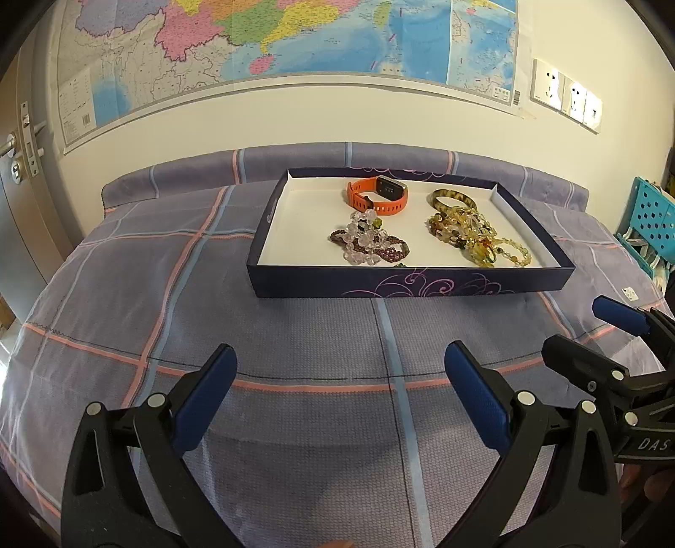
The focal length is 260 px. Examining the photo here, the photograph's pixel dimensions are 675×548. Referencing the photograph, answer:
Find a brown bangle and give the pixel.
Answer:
[454,195]

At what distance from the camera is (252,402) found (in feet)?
0.42

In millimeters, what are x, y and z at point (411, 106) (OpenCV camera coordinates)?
(108, -250, 324)

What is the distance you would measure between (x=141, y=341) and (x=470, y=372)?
0.21m

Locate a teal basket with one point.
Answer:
(650,219)

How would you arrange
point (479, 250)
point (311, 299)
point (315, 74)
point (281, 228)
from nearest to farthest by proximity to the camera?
point (311, 299)
point (479, 250)
point (281, 228)
point (315, 74)

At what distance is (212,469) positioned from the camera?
0.306 feet

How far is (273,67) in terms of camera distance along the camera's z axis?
275 mm

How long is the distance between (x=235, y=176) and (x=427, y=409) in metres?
0.38

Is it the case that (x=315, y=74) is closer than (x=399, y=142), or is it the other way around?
(x=315, y=74)

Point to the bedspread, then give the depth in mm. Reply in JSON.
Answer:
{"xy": [127, 295], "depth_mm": 177}

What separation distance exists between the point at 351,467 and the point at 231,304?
0.14m

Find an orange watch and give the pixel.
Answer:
(378, 196)

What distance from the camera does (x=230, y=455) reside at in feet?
0.33

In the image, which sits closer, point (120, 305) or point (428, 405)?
point (428, 405)

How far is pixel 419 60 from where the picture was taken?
0.891 feet

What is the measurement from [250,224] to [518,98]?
18.85 inches

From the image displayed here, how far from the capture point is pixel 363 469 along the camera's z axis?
102mm

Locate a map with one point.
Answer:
(253, 42)

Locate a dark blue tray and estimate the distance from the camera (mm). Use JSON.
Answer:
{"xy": [414, 287], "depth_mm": 183}

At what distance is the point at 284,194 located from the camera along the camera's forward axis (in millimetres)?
287

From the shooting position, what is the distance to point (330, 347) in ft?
0.52

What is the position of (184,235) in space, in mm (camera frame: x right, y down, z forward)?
(-167, -39, 241)
